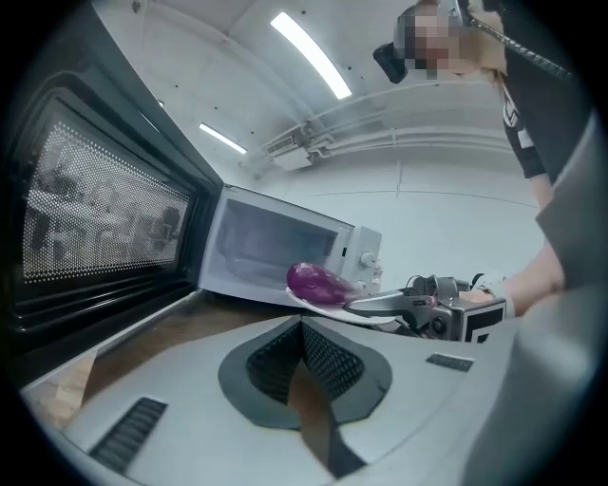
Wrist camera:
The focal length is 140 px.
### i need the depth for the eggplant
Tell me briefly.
About 167 millimetres.

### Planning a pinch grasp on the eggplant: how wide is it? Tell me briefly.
Around 45 millimetres, I'd say.

